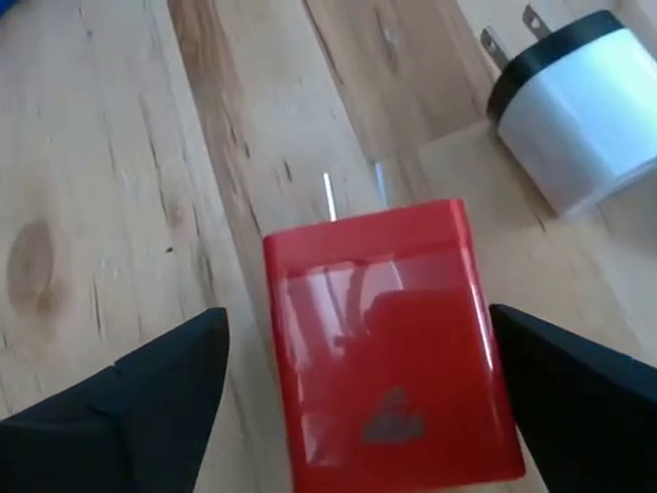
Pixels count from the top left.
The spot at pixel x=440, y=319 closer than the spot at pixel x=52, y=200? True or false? True
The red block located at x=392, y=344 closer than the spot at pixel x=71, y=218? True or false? True
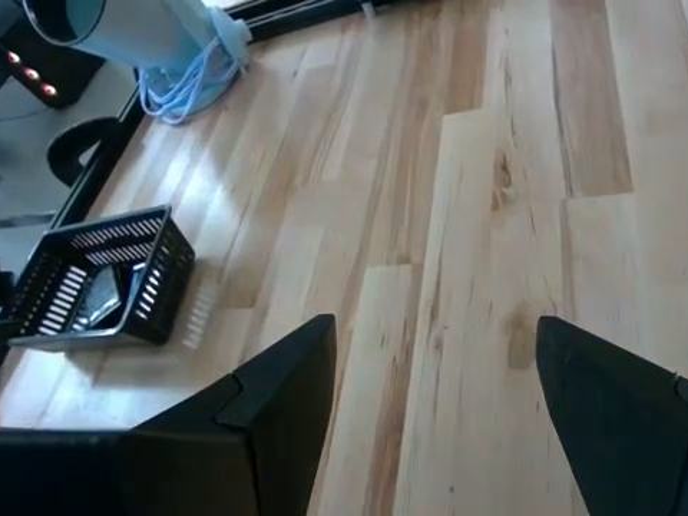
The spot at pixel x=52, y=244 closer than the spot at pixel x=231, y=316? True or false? False
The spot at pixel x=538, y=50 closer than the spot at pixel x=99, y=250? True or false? True
